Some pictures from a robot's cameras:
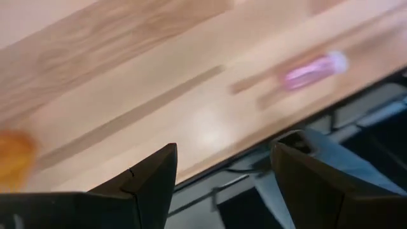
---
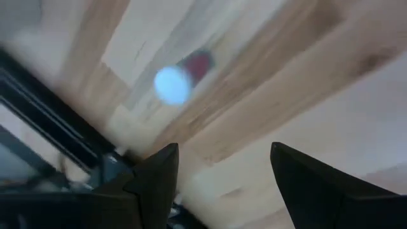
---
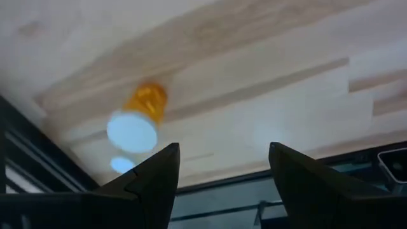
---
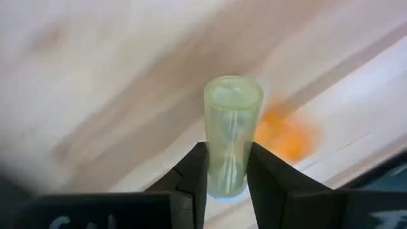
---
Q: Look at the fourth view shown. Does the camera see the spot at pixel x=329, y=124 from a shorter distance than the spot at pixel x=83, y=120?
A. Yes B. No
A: B
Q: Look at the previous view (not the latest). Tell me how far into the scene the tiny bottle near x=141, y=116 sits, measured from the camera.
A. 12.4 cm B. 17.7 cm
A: B
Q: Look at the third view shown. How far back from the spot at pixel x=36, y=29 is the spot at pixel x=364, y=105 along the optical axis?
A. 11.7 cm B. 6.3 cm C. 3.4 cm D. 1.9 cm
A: C
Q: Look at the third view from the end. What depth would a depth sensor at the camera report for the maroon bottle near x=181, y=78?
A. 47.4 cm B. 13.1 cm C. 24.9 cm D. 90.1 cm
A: B
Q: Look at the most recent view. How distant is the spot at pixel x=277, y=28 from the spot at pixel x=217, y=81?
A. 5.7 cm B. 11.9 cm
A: A
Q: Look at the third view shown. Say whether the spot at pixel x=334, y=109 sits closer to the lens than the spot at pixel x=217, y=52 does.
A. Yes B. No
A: B
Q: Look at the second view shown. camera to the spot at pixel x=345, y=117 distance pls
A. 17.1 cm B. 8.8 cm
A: A
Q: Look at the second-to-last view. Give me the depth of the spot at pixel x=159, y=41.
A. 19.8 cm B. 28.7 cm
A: A
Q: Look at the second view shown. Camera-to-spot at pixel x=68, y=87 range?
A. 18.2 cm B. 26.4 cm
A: B
